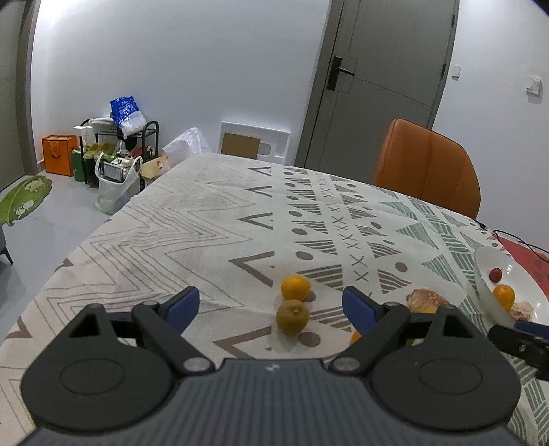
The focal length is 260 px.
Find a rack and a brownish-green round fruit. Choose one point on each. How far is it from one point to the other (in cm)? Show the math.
Rack: pixel (147, 132), depth ~ 152.7 cm
Brownish-green round fruit: pixel (292, 315), depth ~ 18.3 cm
Gap across the image ~ 114.5 cm
Depth gap = 152.7 - 18.3 = 134.4 cm
Straight-line distance = sqrt(gap across the image**2 + depth gap**2) = sqrt(114.5**2 + 134.4**2) = 176.6 cm
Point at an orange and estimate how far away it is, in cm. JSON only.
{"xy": [296, 287], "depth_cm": 21.4}
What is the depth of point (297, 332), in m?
0.188
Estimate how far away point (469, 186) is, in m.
0.696
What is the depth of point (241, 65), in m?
1.363
